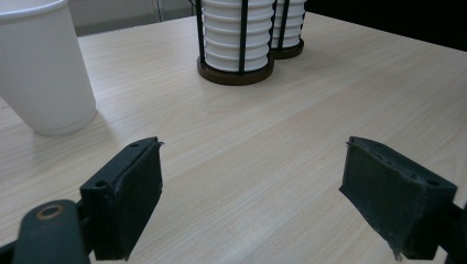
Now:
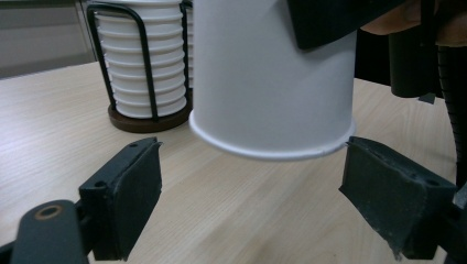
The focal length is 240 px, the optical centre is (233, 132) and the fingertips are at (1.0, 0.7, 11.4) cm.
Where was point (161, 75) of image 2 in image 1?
[255, 30]
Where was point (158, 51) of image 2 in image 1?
[256, 6]
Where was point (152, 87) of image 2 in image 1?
[244, 42]
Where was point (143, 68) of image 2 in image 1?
[239, 23]
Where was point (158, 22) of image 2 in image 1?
out of view
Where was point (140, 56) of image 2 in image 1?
[238, 11]
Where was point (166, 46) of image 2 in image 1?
[263, 2]
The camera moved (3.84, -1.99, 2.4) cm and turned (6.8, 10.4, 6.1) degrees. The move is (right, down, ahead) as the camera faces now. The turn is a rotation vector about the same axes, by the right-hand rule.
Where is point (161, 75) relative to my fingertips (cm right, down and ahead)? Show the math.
Same point in image 1: (255, 30)
Lens distortion: small
With the camera's turn undone = (255, 30) rotated by (-6.8, -10.4, -6.1) degrees = (202, 62)
Parallax in x = 202 − 161 = 41 px
Pixels from centre = 202 − 233 = -31 px
Depth = (focal length × move right − pixels from centre × move ahead) ÷ parallax = (240 × 3.84 − (-31) × 2.4) ÷ 41 = (921.6 − (-74.4)) ÷ 41 = 996 ÷ 41 = 24.3 cm
Right of the camera = (x − centre x) × depth ÷ focal length = (161 − 233) × 24.3 ÷ 240 = -7.3 cm
Down from the camera = (y − centre y) × depth ÷ focal length = (75 − 132) × 24.3 ÷ 240 = -5.8 cm
Offset = (right, down, depth) − fingertips = (-7.3, -5.8, 24.3) − (1.0, 0.7, 11.4) = (-8.3, -6.5, 12.9) cm
Is that point where the fingertips would close? no
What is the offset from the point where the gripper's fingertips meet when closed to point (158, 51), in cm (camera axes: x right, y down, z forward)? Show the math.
Same point in image 1: (256, 6)
Lens distortion: small
With the camera's turn undone = (256, 6) rotated by (-6.8, -10.4, -6.1) degrees = (201, 41)
Parallax in x = 201 − 158 = 43 px
Pixels from centre = 201 − 233 = -32 px
Depth = (focal length × move right − pixels from centre × move ahead) ÷ parallax = (240 × 3.84 − (-32) × 2.4) ÷ 43 = (921.6 − (-76.8)) ÷ 43 = 998.4 ÷ 43 = 23.2 cm
Right of the camera = (x − centre x) × depth ÷ focal length = (158 − 233) × 23.2 ÷ 240 = -7.2 cm
Down from the camera = (y − centre y) × depth ÷ focal length = (51 − 132) × 23.2 ÷ 240 = -7.8 cm
Offset = (right, down, depth) − fingertips = (-7.2, -7.8, 23.2) − (1.0, 0.7, 11.4) = (-8.2, -8.5, 11.8) cm
Is that point where the fingertips would close? no
